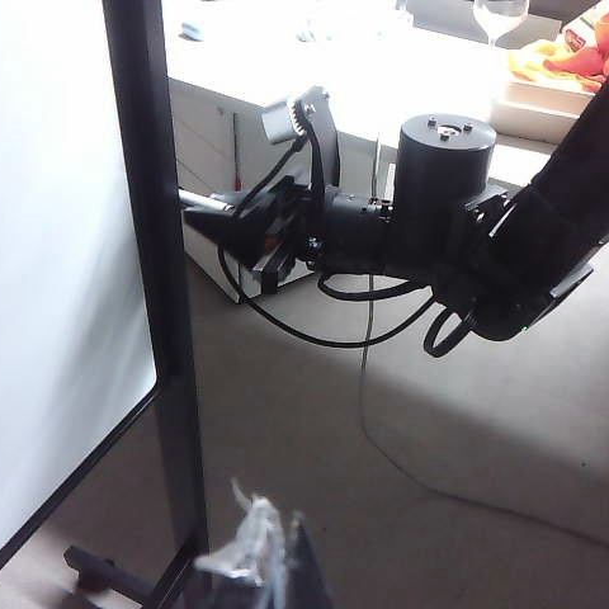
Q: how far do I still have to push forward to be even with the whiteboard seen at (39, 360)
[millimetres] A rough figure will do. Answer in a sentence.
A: The forward distance from the fingertips along the tool axis to the whiteboard seen at (39, 360) is 255 millimeters.
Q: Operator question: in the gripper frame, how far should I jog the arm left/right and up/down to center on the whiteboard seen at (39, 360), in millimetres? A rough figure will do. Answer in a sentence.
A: To line the gripper up with the whiteboard seen at (39, 360) in its own frame, it should move 192 millimeters to the left and 141 millimeters down.
